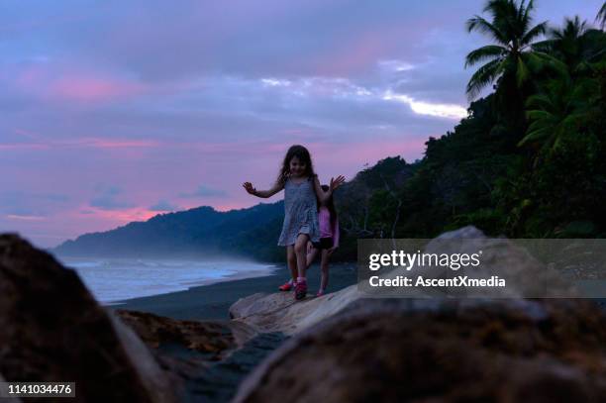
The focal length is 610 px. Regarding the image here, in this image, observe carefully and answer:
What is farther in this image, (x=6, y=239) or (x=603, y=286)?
(x=603, y=286)

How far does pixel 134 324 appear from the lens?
396cm

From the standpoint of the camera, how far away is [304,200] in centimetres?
674

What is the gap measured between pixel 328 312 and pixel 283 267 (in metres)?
28.8

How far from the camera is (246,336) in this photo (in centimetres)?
475

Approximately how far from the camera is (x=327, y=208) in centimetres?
697

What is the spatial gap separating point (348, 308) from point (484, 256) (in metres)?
0.97

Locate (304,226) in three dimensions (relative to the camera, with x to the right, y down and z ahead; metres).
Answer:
(0.02, 0.27, 6.69)

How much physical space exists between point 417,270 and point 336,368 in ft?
9.03

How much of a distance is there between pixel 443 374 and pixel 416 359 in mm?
78

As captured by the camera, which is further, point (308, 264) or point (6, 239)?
point (308, 264)

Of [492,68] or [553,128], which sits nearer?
[553,128]

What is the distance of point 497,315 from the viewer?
1774 millimetres

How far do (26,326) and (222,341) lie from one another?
2120mm

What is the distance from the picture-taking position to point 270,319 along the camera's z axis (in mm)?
5984

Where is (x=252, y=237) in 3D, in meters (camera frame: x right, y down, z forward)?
(-5.10, 3.64, 62.44)

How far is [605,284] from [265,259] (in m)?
35.9

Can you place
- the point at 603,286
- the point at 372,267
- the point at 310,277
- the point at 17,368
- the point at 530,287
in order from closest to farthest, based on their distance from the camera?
the point at 17,368 < the point at 530,287 < the point at 372,267 < the point at 603,286 < the point at 310,277

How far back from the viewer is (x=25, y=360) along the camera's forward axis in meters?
2.31

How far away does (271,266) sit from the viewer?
36.2 m

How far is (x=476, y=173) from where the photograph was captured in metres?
30.3

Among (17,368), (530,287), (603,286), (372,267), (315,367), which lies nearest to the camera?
(315,367)

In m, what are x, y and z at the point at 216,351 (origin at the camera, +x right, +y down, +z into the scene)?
(-0.57, 0.98, 4.02)
